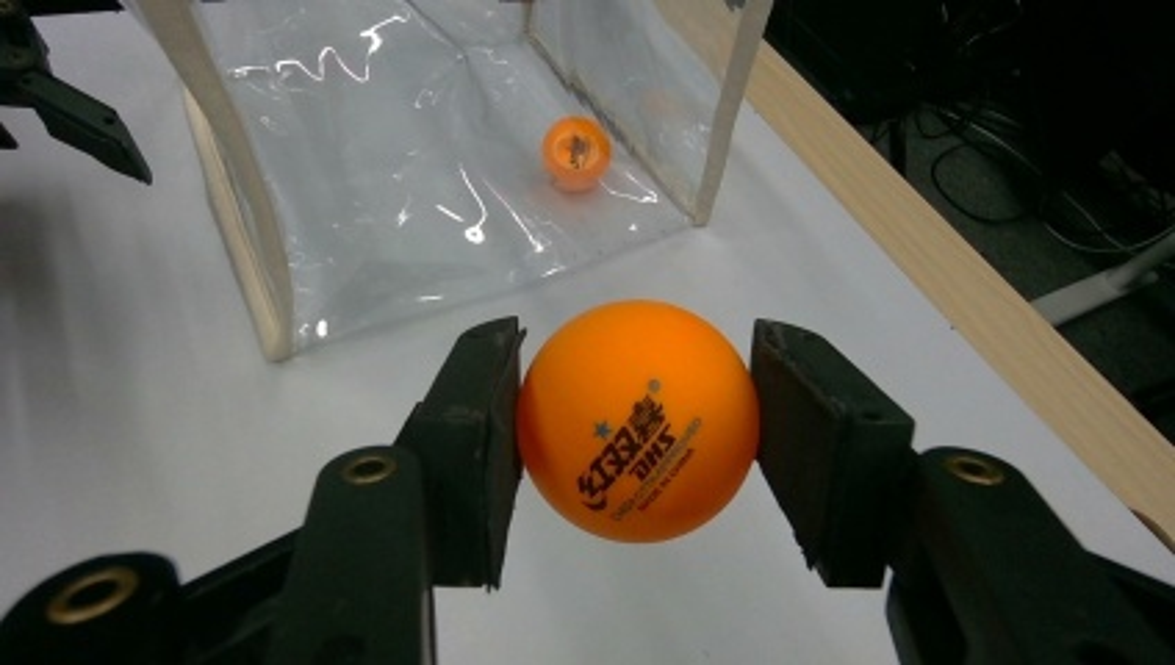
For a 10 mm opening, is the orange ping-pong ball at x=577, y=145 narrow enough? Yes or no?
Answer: No
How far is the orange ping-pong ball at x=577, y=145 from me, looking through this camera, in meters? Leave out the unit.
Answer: 0.333
